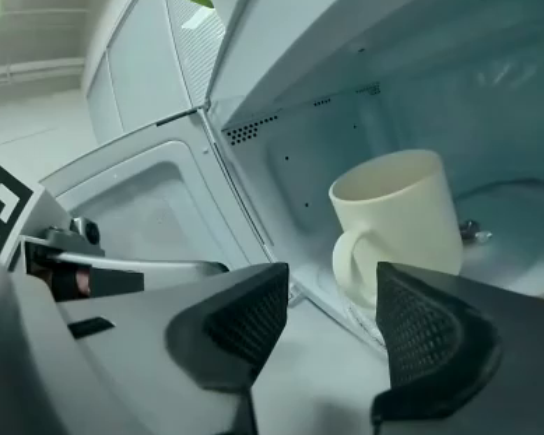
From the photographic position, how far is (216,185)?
211 mm

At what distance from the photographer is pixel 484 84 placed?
12.6 cm

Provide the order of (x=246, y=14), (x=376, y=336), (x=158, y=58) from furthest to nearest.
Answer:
(x=158, y=58)
(x=376, y=336)
(x=246, y=14)

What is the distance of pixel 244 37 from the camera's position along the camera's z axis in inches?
2.98

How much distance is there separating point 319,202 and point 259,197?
0.093 meters

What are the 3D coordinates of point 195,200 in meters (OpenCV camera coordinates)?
(-0.075, -0.014, 0.212)

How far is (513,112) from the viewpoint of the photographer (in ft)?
0.365

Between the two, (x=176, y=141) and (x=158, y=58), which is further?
(x=158, y=58)

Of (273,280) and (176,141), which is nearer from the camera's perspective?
(273,280)

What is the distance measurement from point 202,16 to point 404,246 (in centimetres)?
130.4

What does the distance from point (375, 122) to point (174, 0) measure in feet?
4.782

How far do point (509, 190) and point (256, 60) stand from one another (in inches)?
10.66

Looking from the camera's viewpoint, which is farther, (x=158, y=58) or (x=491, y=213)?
(x=158, y=58)

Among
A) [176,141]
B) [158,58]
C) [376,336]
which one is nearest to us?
[376,336]

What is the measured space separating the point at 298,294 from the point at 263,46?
10.06 inches

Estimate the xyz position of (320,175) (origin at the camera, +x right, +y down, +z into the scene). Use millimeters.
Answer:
(64, -54, 272)

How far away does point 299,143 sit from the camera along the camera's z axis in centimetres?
24.8

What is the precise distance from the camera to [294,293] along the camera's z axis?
262 millimetres

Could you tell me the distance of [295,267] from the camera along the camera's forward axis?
9.79 inches

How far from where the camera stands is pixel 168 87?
3.735 ft

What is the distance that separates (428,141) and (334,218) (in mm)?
184

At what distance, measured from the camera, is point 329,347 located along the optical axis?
196mm

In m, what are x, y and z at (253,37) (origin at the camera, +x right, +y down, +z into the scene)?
(-0.012, -0.073, 0.069)
